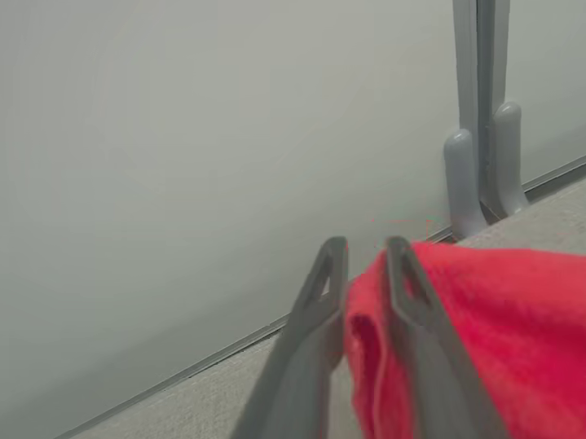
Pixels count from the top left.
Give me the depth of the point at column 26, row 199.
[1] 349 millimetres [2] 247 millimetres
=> [1] 349 millimetres
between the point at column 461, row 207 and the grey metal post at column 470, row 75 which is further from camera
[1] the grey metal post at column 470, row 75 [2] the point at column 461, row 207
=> [2] the point at column 461, row 207
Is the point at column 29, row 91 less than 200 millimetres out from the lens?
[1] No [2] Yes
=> [1] No
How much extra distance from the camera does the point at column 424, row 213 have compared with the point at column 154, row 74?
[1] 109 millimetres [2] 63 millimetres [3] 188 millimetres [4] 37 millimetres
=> [3] 188 millimetres
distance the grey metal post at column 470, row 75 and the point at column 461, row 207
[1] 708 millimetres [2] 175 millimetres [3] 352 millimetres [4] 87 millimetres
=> [2] 175 millimetres
